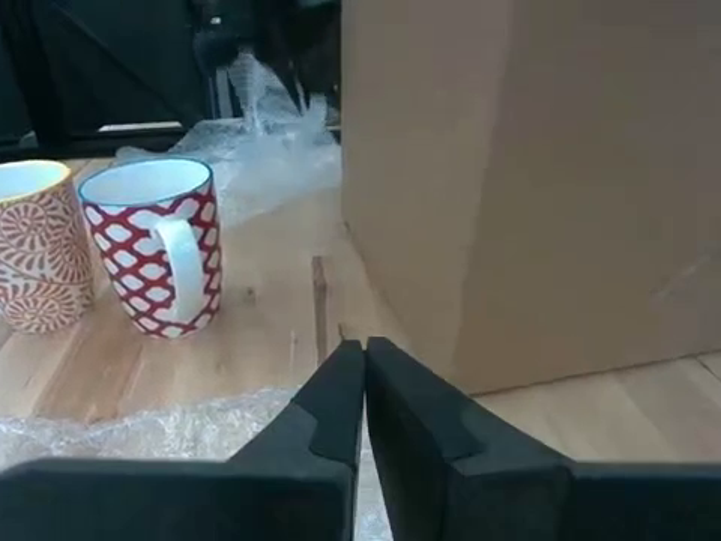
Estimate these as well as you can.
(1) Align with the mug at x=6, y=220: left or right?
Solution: left
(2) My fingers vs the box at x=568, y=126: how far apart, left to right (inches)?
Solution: 3.4 right
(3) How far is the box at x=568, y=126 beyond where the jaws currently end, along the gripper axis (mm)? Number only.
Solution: 97
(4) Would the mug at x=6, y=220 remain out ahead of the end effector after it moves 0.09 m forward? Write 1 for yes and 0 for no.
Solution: 1
